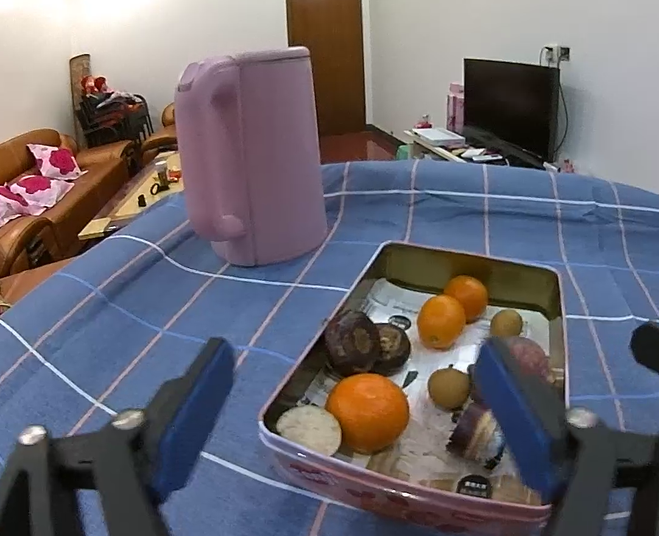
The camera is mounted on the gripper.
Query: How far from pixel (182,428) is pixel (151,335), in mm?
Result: Close to 249 mm.
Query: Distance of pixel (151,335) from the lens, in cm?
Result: I'd estimate 29.2 cm.
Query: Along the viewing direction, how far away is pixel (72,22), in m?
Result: Maybe 2.832 m.
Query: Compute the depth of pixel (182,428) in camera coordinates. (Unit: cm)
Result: Looks like 7.5 cm.
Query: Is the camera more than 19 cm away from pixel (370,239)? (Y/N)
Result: Y
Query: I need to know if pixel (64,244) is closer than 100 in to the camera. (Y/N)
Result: Y
